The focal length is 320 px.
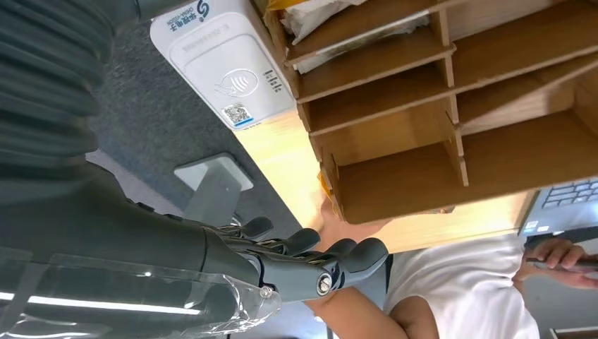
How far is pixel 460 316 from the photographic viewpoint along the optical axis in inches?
24.51

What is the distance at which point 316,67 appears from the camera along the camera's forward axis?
248 mm

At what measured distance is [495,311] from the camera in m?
0.63

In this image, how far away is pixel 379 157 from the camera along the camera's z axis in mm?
316

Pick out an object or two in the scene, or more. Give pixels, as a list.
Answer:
- card reader (224,62)

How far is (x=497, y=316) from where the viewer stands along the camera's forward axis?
2.050ft

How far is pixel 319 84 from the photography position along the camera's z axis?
0.23 metres
